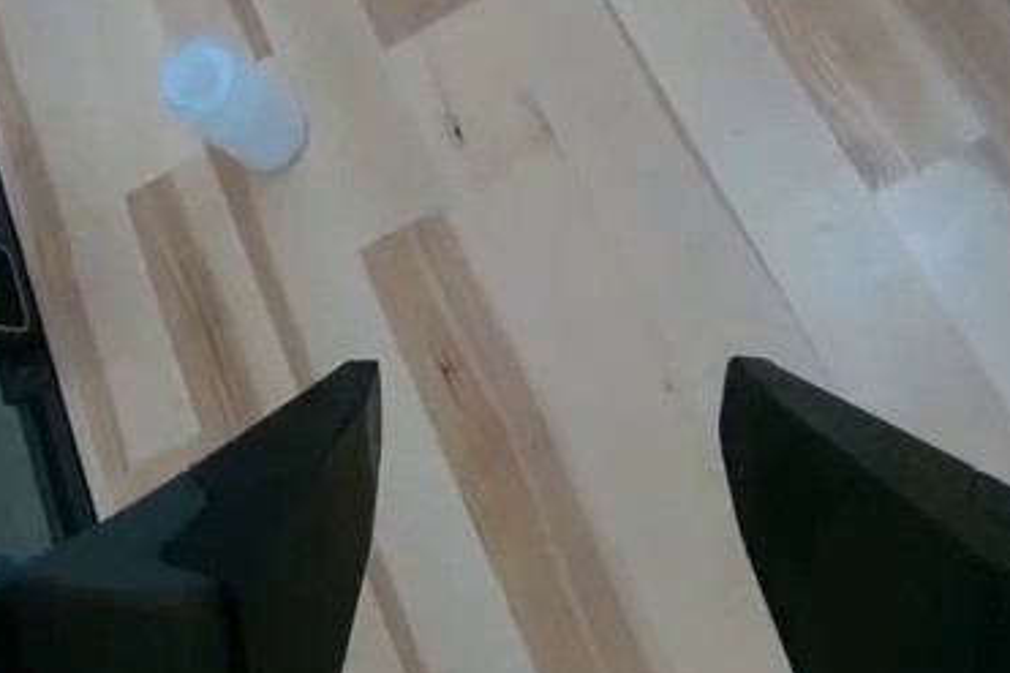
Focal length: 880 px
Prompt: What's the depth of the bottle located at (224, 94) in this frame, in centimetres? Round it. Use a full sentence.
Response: Looking through the camera, the bottle located at (224, 94) is about 31 centimetres away.

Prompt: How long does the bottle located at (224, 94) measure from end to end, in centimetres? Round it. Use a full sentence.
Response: The real-world length of the bottle located at (224, 94) comes to approximately 6 centimetres.

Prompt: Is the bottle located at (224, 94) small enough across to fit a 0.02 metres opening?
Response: no

